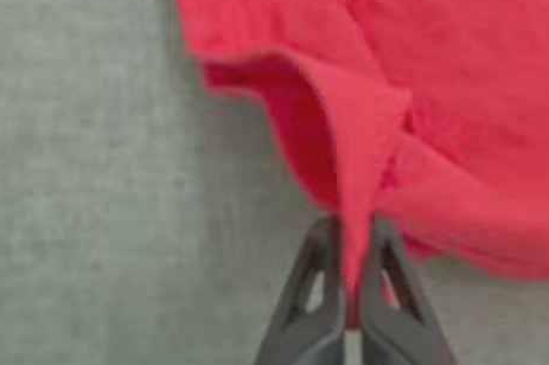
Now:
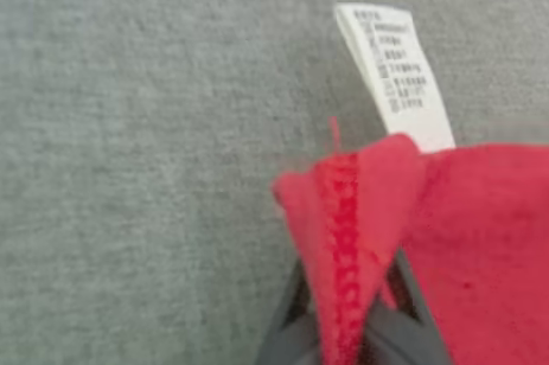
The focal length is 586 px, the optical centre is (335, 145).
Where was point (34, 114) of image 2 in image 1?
out of view
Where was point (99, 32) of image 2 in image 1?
out of view
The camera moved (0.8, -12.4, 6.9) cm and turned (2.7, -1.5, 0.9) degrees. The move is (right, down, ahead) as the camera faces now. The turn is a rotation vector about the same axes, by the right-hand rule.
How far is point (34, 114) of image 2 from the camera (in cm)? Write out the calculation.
Match in image 1: out of view, so can't triangulate
Depth ≈ 9.8 cm
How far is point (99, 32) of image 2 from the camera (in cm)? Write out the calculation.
Match in image 1: out of view, so can't triangulate
Depth ≈ 11.0 cm
